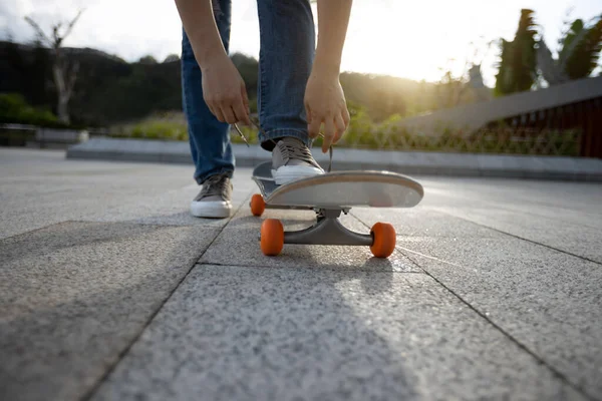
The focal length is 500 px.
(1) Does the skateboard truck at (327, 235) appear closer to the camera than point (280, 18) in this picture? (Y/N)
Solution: Y
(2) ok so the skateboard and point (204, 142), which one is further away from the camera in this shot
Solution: Farther: point (204, 142)
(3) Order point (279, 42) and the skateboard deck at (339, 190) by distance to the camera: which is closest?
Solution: The skateboard deck at (339, 190), I think.
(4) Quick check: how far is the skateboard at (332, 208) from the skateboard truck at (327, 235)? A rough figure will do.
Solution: Somewhere around 47 mm.
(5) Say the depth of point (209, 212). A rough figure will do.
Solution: Roughly 1078 mm.
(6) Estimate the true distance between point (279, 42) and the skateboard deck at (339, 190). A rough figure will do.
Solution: Just about 368 mm.
